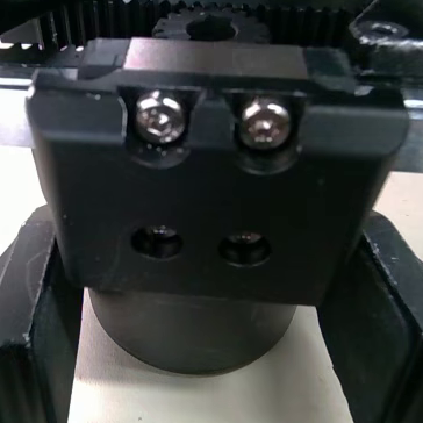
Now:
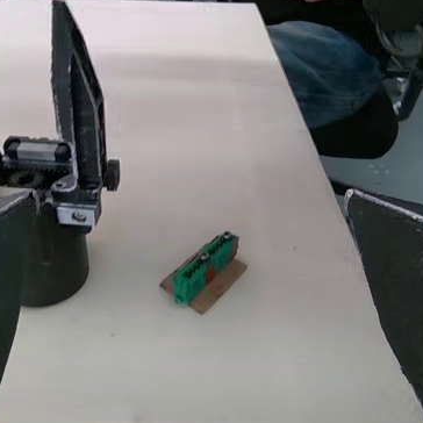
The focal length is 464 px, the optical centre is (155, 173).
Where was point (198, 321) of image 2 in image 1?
out of view
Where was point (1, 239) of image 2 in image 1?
on the gripper
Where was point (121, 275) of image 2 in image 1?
hidden
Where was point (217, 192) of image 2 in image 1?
out of view
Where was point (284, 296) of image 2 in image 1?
out of view
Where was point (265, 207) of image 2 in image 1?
out of view
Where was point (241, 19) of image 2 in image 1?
out of view
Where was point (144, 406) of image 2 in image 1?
out of view
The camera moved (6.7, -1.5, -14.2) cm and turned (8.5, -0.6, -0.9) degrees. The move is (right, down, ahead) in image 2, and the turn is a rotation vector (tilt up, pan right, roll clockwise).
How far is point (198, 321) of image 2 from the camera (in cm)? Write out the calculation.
Match in image 1: out of view, so can't triangulate
Estimated depth ~ 22.1 cm
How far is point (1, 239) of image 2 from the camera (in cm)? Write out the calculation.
Match in image 1: it moves with the camera, so can't triangulate
Estimated depth ~ 8.0 cm
